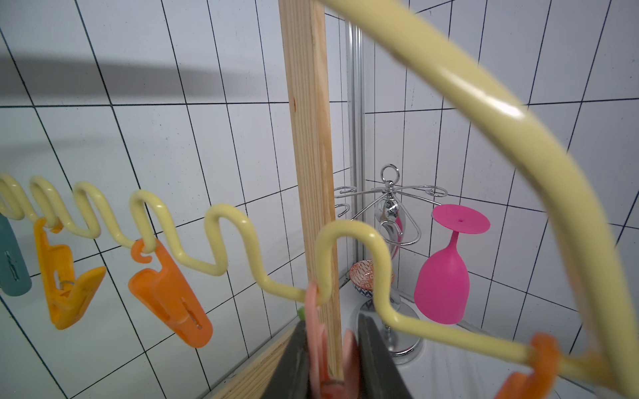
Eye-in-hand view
How far away from the fingertips is the pink clip seen at <316, 328>?
A. 2 inches
B. 1 inch
B.
